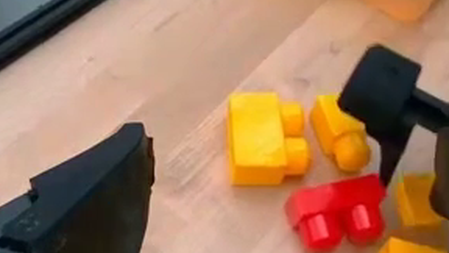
lens-to-red two-stud block at pixel x=332, y=210 distance: 345 mm
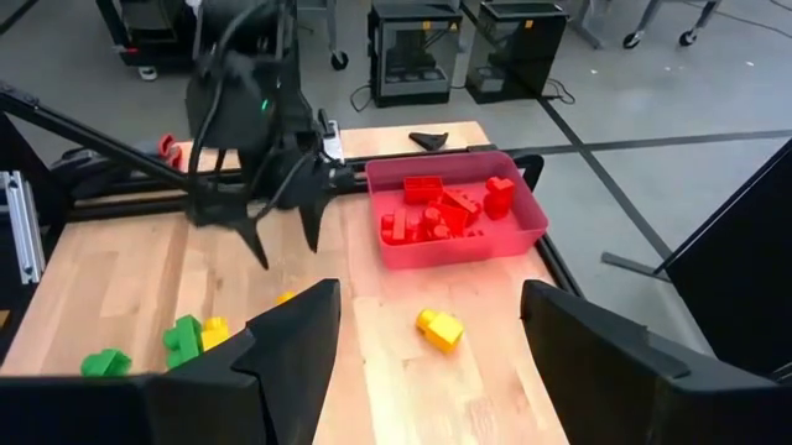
lens-to-green block at pixel x=182, y=335 distance: 474 mm
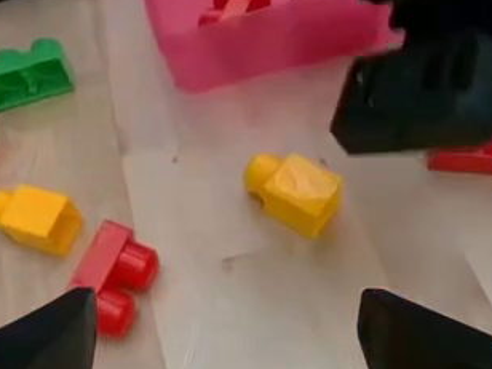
lens-to-block at pixel x=296, y=186 distance: 308 mm
